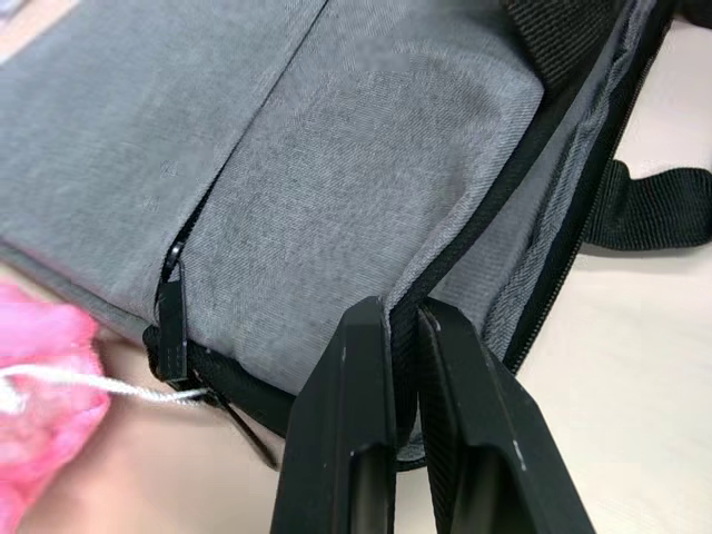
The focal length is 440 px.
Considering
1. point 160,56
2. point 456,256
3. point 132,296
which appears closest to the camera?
point 456,256

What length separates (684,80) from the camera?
14.7 cm

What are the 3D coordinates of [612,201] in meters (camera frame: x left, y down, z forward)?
(-0.075, -0.019, 0.128)

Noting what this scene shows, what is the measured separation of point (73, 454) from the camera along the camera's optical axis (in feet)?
0.420

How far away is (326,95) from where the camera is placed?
14.1cm

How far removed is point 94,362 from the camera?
13.8 centimetres

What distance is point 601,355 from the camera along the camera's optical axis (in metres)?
0.114

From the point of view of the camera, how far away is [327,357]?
0.073m

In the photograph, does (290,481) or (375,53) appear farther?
(375,53)

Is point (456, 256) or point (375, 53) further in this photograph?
point (375, 53)

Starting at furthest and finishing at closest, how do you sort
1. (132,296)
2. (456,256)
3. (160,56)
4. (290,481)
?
(160,56), (132,296), (456,256), (290,481)

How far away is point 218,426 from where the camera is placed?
12.9cm

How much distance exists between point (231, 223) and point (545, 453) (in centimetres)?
10.5

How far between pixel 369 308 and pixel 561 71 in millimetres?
89

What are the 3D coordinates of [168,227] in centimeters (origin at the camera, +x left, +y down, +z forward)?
(6.2, -1.3, 14.5)

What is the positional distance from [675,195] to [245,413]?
0.138 meters

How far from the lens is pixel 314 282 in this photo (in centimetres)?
11.6

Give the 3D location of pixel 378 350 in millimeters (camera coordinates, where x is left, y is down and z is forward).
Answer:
(-4, 14, 73)

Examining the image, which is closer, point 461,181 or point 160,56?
point 461,181

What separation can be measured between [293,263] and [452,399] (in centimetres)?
6.7

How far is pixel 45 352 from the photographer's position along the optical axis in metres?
0.132

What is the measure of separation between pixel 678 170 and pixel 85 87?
9.40 inches

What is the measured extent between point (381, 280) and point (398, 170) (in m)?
0.032
